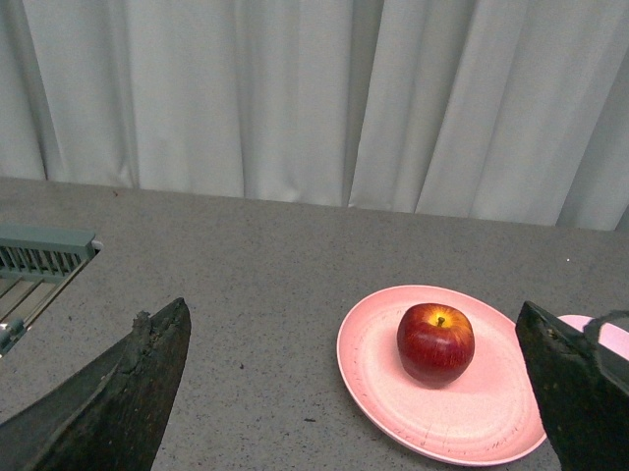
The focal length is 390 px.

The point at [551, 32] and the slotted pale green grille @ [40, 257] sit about eight hundred fifty-six millimetres from each other.
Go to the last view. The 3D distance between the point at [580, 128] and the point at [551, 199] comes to one hundred thirty-five millimetres.
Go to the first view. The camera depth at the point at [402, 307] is four hundred ninety-seven millimetres.
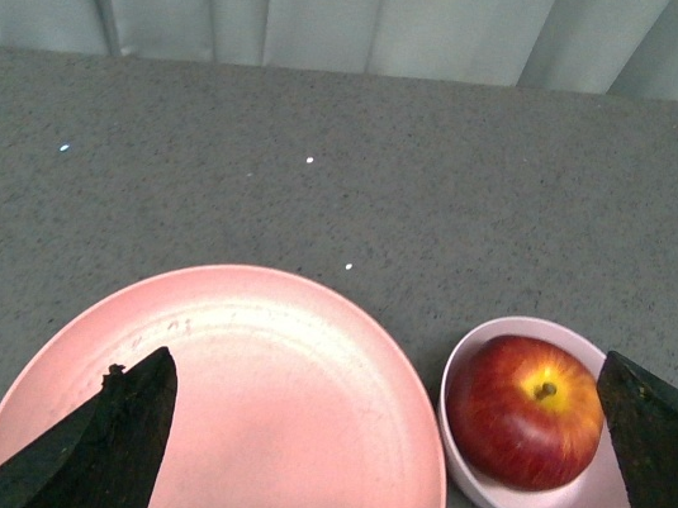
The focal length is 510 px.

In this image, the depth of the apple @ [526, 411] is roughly two hundred forty-one millimetres.
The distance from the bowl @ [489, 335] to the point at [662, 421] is two hundred twenty-four millimetres.
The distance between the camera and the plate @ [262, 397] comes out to two hundred eighty-eight millimetres.
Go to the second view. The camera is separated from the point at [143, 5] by four hundred twenty-four millimetres.
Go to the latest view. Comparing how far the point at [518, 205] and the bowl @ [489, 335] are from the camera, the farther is the point at [518, 205].
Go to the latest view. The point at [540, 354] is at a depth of two hundred sixty-five millimetres.
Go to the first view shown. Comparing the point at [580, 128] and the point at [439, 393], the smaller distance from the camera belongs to the point at [439, 393].
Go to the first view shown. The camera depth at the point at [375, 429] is three hundred seventy-five millimetres.
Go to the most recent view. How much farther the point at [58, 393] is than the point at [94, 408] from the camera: one hundred eighty millimetres.
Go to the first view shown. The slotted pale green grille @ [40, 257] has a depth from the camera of six hundred twenty-five millimetres.
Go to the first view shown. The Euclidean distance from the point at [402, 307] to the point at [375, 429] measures one hundred sixty-five millimetres.
